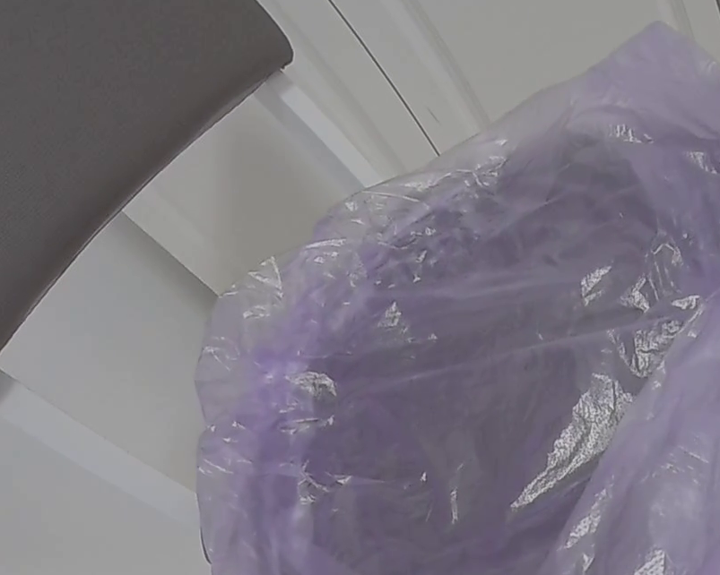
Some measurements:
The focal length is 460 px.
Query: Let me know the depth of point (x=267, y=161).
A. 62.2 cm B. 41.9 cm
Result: A.
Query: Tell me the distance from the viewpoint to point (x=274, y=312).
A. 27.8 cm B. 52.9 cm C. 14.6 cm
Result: A.
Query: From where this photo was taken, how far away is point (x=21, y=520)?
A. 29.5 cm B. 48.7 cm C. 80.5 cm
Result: B.
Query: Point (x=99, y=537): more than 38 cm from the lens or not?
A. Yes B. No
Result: A.
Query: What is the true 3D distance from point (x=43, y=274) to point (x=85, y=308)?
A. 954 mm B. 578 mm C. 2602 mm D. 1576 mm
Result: B.
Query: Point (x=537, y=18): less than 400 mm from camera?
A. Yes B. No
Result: B.
